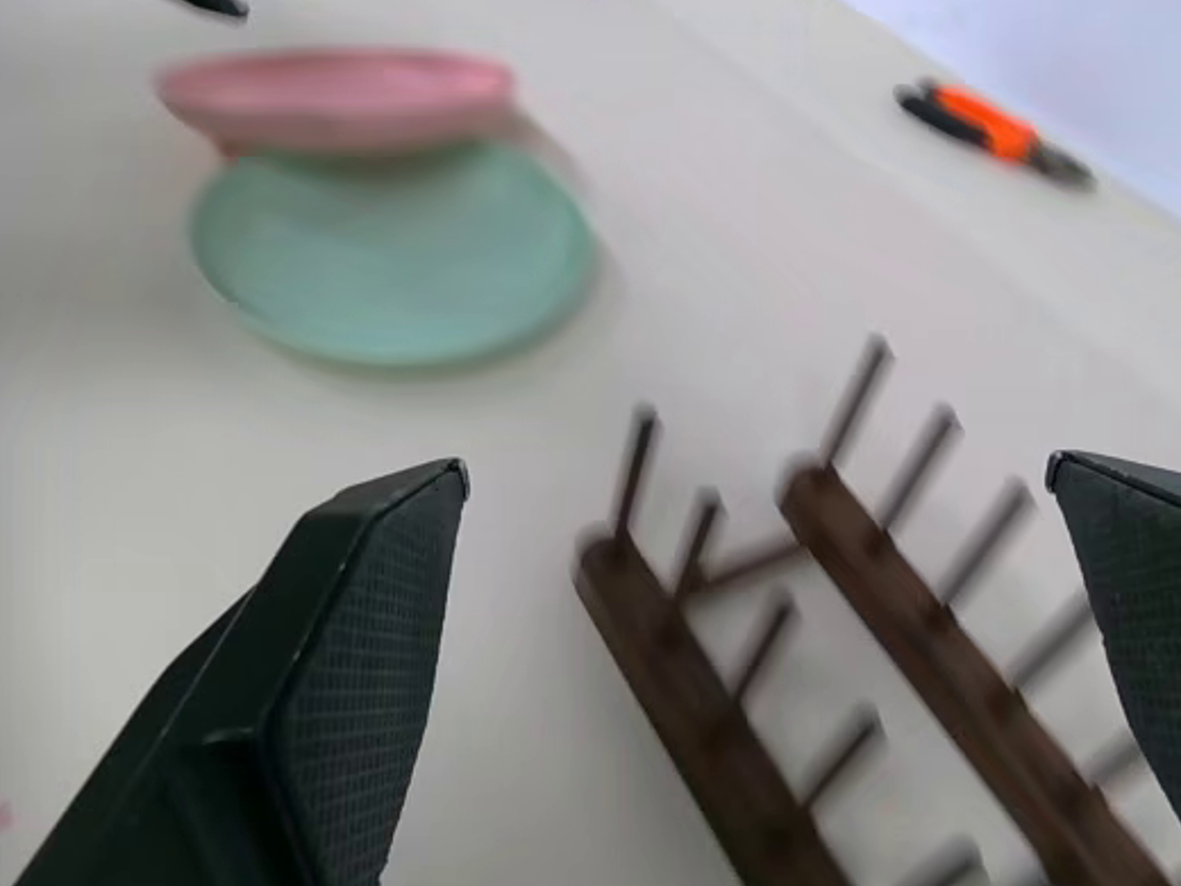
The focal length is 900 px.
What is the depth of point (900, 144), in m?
0.626
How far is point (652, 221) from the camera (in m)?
0.505
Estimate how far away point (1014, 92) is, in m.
0.695
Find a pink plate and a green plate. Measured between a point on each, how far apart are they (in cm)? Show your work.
Pink plate: pixel (223, 98), depth ≈ 45.9 cm
Green plate: pixel (444, 246), depth ≈ 45.3 cm
Gap in the image plane ≈ 14.0 cm
Depth gap = 45.9 - 45.3 = 0.6 cm
Distance = √(gap in the image plane² + depth gap²) = √(14.0² + 0.6²) = 14.0 cm
